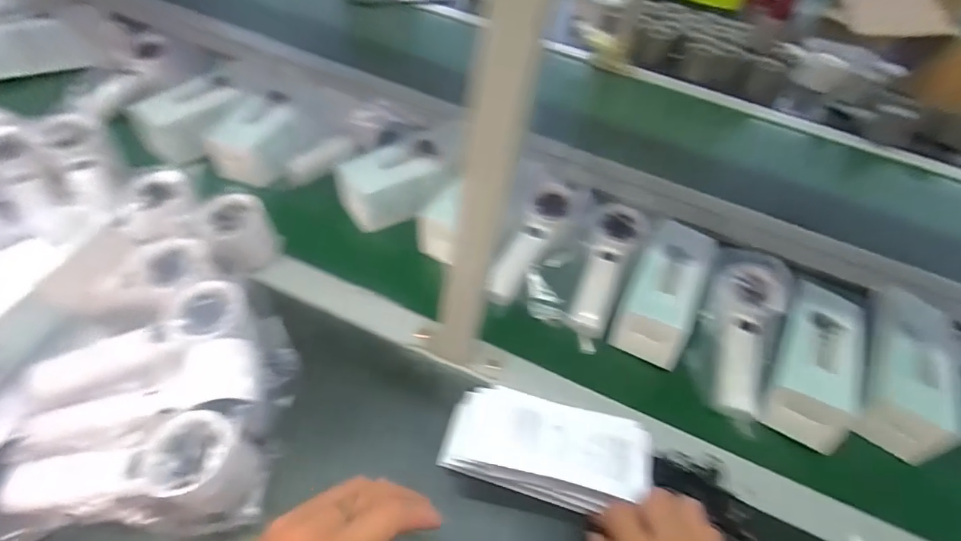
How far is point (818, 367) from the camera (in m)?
0.45
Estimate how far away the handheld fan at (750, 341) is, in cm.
50.2
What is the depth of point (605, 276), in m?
0.52
